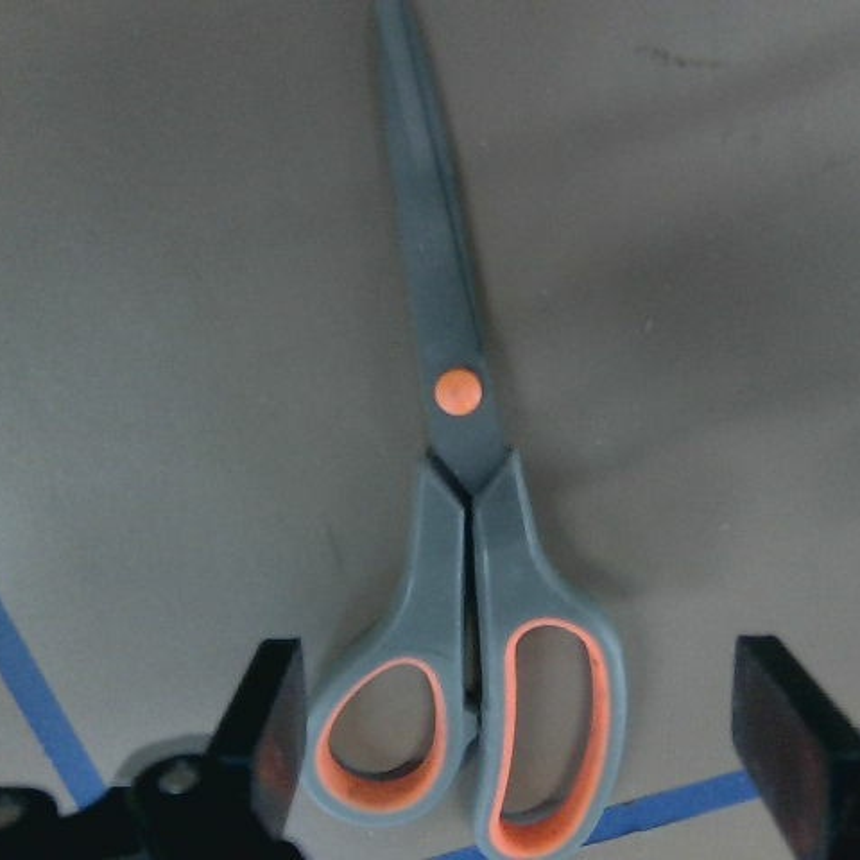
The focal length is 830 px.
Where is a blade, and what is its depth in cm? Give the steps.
Position in the image: (468, 443)
Edges: (401, 252), (465, 240)
Apparent size = sqrt((465 - 401)^2 + (252 - 240)^2) = 65 px
True size ≈ 1.4 cm
Depth = focal length * true size / apparent size = 830 * 1.4 / 65 = 17.9 cm
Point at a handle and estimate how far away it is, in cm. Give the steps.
Position in the image: (524, 595)
Edges: (483, 656), (621, 656)
Apparent size = 621 - 483 = 138 px
True size ≈ 3.3 cm
Depth = focal length * true size / apparent size = 830 * 3.3 / 138 = 19.8 cm
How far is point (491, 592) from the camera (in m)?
0.19
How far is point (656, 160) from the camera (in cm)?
17.4
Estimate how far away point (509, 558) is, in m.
0.19
